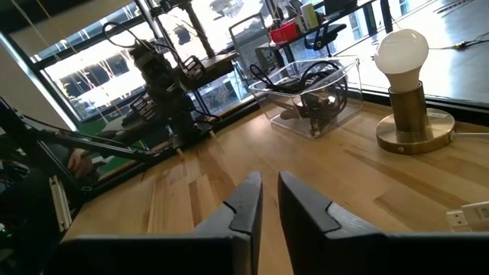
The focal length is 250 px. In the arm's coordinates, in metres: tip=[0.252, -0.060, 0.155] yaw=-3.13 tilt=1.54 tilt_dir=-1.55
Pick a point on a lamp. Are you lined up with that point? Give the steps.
Lamp: pixel (415, 130)
Going straight down, the gripper lands: below the image
Error right in the image ≈ 0.173 m
Error up in the image ≈ 0.224 m
Image right, in the arm's axes = (cos(yaw), sin(yaw)) = (cos(-3.13), sin(-3.13)) = (-1.000, -0.012)
Image up, in the arm's axes = (-sin(yaw), cos(yaw)) = (0.012, -1.000)
Move = error right × image right + error up × image up = 0.173 × (-1.000, -0.012) + 0.224 × (0.012, -1.000) = (-0.170, -0.226) m
Goal = tip + move = (0.252, -0.060) + (-0.170, -0.226) = (0.082, -0.286) m
Distance to move = √((-0.170)² + (-0.226)²) = 0.283 m
Lined up (within 0.02 m)? 0.283 ≥ 0.02, so no
